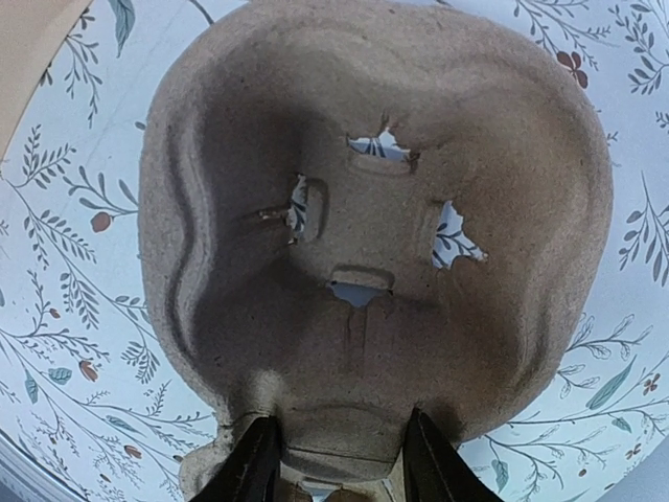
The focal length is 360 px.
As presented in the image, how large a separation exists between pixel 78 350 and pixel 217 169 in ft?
0.435

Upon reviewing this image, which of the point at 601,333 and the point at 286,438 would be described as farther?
the point at 601,333

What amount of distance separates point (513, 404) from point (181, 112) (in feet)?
0.330

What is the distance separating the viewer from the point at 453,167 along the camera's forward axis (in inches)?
3.59

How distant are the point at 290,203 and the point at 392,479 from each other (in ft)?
0.287

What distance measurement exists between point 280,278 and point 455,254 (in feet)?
0.184

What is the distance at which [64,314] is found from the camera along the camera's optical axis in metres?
0.129

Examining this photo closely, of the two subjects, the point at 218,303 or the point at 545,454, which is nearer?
the point at 218,303

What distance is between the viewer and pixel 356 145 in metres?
0.098

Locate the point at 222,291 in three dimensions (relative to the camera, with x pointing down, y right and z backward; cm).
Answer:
(1.1, -2.8, -8.4)

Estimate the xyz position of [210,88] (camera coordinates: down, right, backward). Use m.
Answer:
(-0.032, -0.025, -0.063)

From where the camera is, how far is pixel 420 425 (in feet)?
0.265

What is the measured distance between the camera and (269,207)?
0.313 feet

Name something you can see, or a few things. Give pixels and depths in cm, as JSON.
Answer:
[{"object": "carrier", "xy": [366, 209], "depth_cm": 10.5}]

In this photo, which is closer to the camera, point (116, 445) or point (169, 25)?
point (169, 25)

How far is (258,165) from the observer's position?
0.085m

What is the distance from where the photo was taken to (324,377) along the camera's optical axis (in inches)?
3.46

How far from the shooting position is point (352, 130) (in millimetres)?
93
